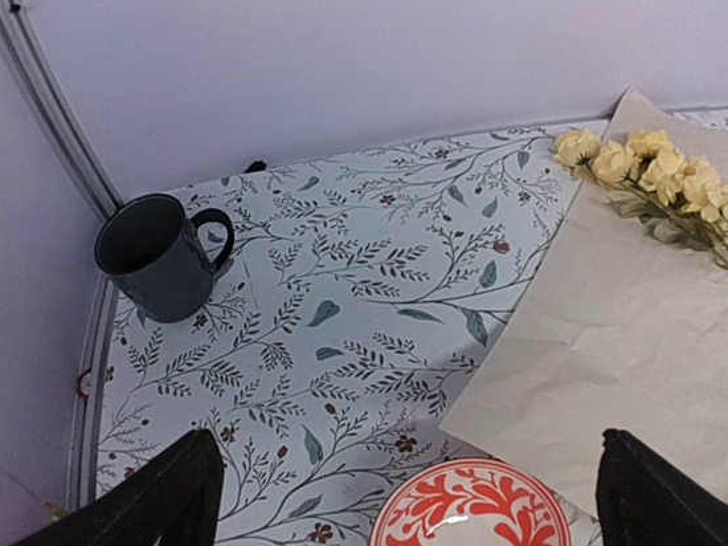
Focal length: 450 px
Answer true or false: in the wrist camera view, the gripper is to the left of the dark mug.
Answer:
false
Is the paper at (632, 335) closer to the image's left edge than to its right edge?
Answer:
no
